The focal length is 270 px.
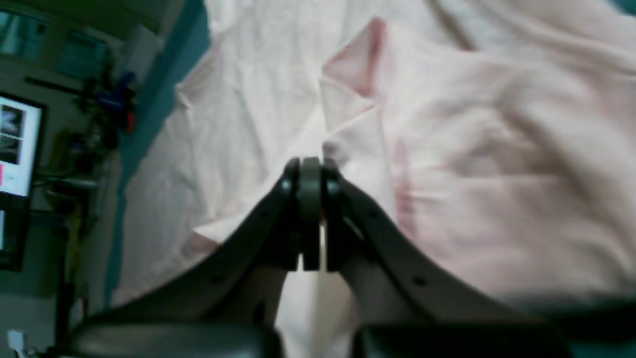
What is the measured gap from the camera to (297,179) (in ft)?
0.321

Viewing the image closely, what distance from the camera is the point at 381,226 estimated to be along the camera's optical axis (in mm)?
75

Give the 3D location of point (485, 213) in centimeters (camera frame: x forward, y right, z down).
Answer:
(11.9, 7.3, 1.5)

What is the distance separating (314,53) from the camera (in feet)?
0.697

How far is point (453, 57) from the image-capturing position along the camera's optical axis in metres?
0.135

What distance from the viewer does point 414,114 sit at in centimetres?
14.4

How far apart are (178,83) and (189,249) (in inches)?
11.26

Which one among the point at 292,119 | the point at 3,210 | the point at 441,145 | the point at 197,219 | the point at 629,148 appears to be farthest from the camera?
the point at 3,210

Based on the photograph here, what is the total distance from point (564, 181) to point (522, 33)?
65mm

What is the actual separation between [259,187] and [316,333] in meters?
0.123

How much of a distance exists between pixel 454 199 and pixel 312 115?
4.63 inches

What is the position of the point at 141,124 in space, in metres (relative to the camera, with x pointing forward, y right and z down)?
(0.585, -0.381, -0.118)

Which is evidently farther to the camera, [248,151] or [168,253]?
[168,253]

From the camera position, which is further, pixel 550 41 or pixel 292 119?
pixel 292 119

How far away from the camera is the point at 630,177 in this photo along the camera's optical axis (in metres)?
0.090

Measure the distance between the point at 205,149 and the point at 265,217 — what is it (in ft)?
0.924

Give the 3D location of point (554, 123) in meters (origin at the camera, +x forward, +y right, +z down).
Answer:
(0.105, 0.091, -0.022)

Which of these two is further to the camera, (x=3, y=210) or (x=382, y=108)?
(x=3, y=210)

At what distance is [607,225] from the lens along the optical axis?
0.093m

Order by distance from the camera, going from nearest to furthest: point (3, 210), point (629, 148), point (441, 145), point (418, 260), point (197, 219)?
point (418, 260), point (629, 148), point (441, 145), point (197, 219), point (3, 210)

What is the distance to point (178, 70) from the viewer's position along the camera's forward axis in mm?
467

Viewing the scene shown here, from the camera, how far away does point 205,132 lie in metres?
0.337

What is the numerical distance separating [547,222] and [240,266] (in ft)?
0.374
